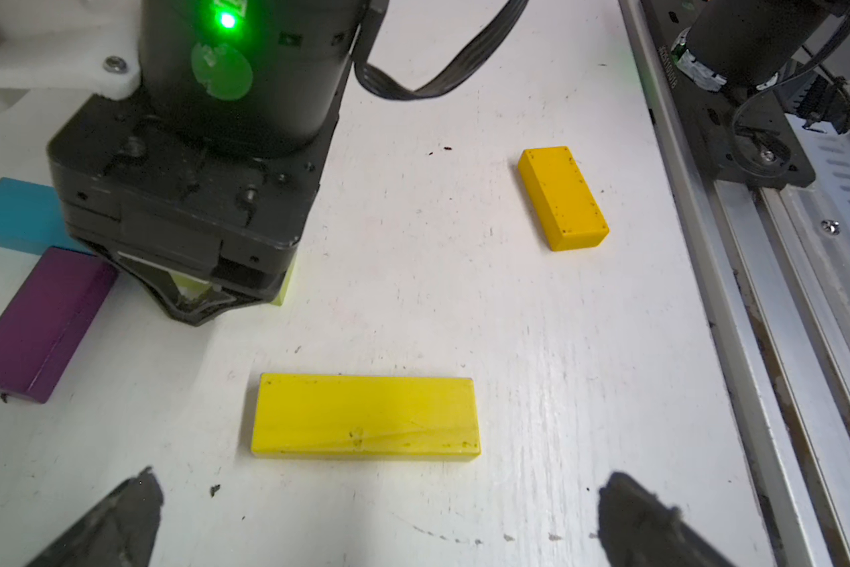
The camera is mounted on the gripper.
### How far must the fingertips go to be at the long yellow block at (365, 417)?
I estimate 8.8 cm.

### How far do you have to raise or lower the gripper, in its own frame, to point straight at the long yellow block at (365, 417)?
It's 5.3 cm down.

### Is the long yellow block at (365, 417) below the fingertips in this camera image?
No.

